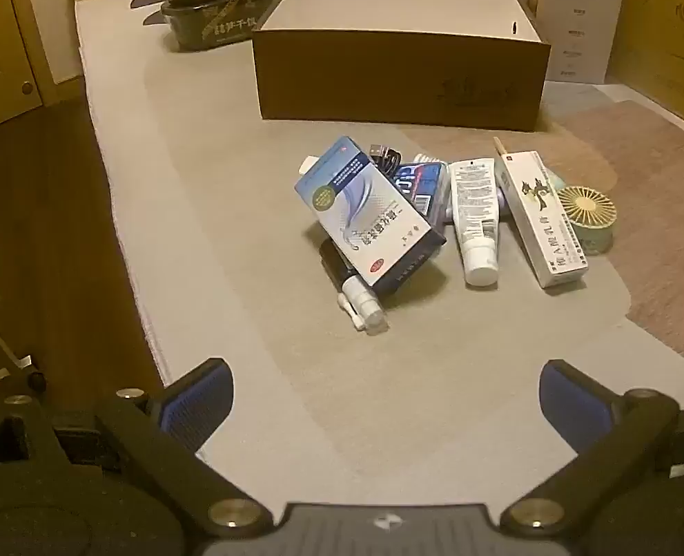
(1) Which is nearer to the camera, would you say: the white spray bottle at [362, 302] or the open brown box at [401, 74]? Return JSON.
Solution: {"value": "white spray bottle"}
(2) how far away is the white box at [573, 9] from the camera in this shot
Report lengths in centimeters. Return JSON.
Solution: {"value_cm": 59}
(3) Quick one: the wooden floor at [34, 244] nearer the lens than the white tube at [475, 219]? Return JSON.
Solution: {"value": false}
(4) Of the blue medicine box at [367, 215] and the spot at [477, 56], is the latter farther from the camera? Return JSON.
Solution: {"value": true}
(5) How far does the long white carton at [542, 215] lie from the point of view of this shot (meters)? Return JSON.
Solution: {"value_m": 0.42}
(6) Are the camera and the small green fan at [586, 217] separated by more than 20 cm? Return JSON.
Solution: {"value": true}
